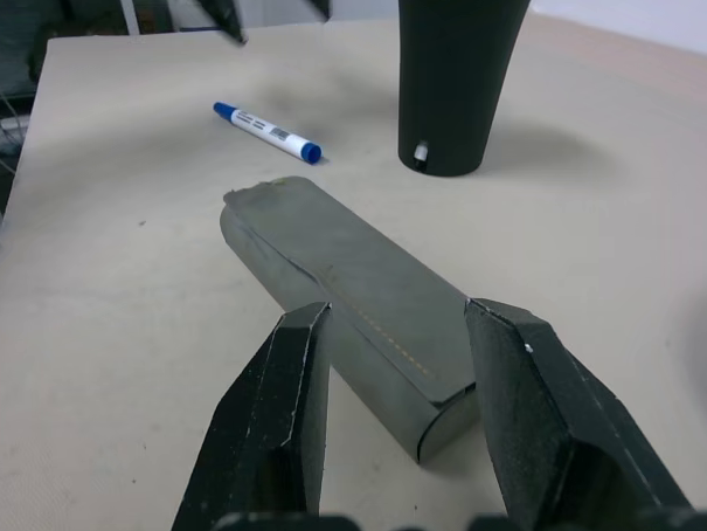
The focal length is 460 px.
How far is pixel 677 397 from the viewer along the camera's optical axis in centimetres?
17.2

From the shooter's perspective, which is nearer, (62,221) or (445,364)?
(445,364)

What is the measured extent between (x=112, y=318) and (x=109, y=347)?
0.68 inches

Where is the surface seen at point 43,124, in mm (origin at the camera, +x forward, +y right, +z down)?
(343, -234, -107)

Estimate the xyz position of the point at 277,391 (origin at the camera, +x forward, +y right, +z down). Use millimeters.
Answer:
(66, -11, 18)

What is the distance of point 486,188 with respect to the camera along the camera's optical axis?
0.960ft

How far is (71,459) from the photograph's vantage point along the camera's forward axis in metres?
0.141

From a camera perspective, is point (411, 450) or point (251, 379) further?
point (411, 450)

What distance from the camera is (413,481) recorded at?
14.0cm

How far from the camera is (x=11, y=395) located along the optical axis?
15.8 centimetres

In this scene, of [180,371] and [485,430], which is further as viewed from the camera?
[180,371]

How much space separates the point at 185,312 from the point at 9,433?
0.073 m

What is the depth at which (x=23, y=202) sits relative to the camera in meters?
0.258

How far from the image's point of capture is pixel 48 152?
1.011 feet

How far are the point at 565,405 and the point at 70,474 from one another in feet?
0.473

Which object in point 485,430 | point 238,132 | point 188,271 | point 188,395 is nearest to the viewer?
point 485,430

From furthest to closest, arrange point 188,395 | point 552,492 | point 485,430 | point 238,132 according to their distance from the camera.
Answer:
1. point 238,132
2. point 188,395
3. point 485,430
4. point 552,492

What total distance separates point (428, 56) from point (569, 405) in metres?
0.237

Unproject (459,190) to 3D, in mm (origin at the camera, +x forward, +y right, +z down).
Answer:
(289, 66, -47)

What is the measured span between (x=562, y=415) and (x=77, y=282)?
21.2 centimetres

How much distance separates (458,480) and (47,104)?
0.420 metres

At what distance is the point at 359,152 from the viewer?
1.090 ft

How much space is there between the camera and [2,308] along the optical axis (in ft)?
0.628
